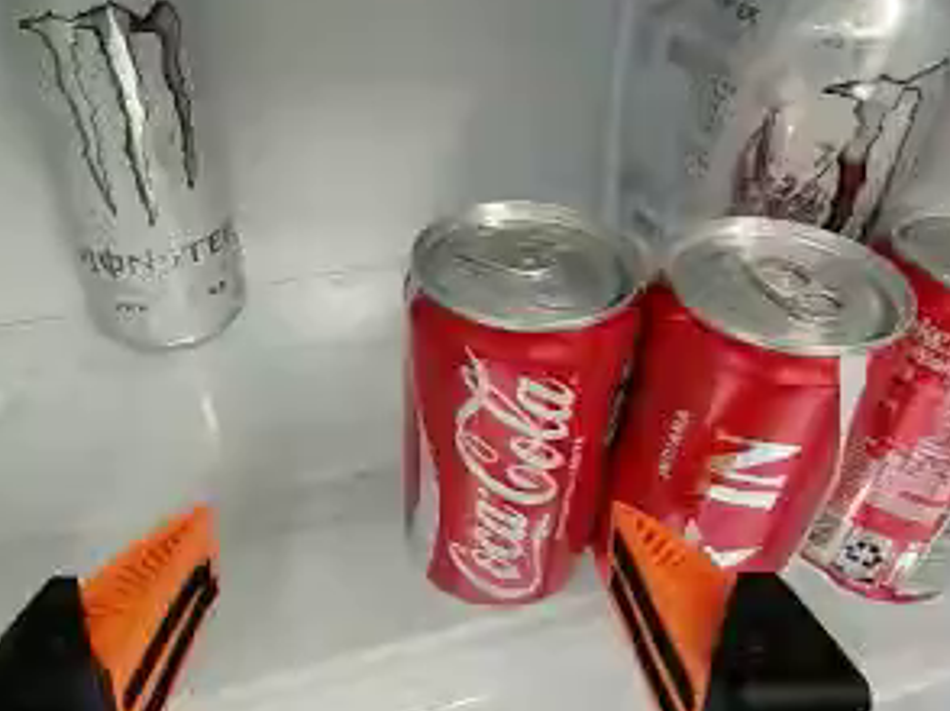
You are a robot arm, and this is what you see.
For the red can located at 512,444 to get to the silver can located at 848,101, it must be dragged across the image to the right.
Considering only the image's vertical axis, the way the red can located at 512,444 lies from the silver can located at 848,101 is down.
